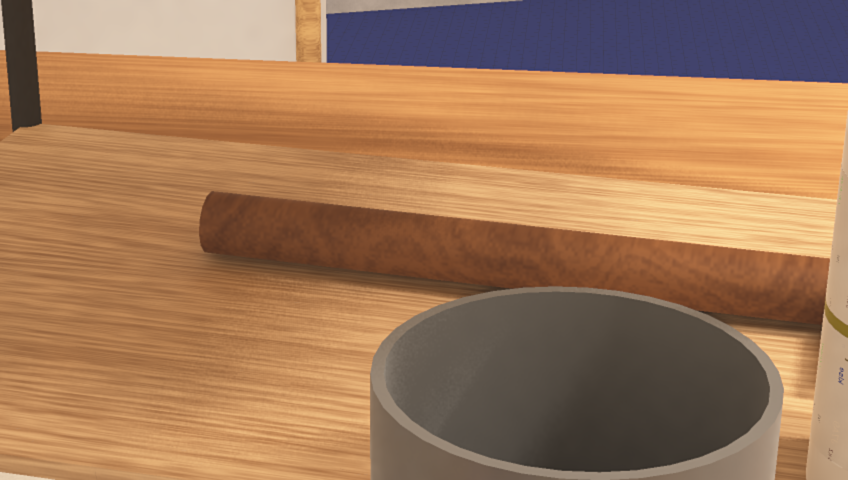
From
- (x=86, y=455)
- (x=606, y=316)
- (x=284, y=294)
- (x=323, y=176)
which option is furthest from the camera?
(x=323, y=176)

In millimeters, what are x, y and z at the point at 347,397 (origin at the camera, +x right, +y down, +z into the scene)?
(-26, 53, 568)

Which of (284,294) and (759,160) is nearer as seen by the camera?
(284,294)

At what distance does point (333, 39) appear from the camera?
395.9 cm

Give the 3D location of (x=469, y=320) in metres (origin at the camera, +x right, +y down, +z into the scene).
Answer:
(0.011, 0.020, 0.414)

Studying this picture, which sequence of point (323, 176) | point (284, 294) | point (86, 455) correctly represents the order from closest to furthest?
1. point (86, 455)
2. point (284, 294)
3. point (323, 176)

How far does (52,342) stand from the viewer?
1.978 ft

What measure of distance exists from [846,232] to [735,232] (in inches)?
8.76

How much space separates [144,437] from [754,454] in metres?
0.247

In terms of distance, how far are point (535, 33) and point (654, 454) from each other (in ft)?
11.956

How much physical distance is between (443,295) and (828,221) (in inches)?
7.11

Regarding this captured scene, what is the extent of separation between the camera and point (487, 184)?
75.0 cm

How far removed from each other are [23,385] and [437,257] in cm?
16.1

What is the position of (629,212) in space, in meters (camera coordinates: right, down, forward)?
(0.087, -0.012, 0.722)

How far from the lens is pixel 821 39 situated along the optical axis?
4.007 metres

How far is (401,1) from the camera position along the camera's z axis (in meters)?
4.205

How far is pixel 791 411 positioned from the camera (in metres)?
0.563

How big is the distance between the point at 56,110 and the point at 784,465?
1.520 ft

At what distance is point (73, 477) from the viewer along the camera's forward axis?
528 mm

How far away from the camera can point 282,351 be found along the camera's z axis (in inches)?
23.56

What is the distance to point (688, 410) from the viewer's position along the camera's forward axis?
0.416m

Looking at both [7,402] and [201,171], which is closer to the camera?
[7,402]
